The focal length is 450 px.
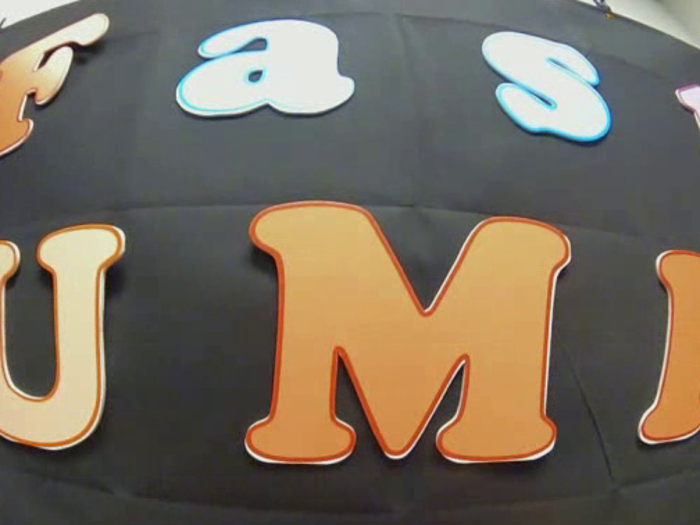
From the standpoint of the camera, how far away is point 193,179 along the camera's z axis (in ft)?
1.643

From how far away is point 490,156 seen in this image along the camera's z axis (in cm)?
51.1

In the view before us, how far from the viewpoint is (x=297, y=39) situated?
22.72 inches

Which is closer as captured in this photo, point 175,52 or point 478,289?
point 478,289

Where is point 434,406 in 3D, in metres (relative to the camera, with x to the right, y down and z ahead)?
(0.092, 0.168, 0.441)

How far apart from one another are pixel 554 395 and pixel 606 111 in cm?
46.6

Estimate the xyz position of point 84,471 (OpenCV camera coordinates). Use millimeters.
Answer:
(-333, 282, 423)

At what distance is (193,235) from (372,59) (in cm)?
36.5

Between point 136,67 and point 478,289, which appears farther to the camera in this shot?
point 136,67

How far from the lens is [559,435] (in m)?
0.439

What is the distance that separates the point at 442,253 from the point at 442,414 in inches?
7.76

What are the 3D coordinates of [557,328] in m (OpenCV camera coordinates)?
(0.236, 0.071, 0.461)

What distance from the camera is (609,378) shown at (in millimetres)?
450

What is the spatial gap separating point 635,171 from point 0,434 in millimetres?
969

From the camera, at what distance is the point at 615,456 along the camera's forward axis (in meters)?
0.433

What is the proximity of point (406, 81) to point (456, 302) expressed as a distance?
33.3cm

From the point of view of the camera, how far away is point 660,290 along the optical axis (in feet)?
1.580

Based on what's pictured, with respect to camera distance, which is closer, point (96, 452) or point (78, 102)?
point (96, 452)

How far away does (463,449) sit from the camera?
17.28 inches

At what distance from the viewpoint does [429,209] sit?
48.8 cm

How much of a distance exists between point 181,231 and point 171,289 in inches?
3.04
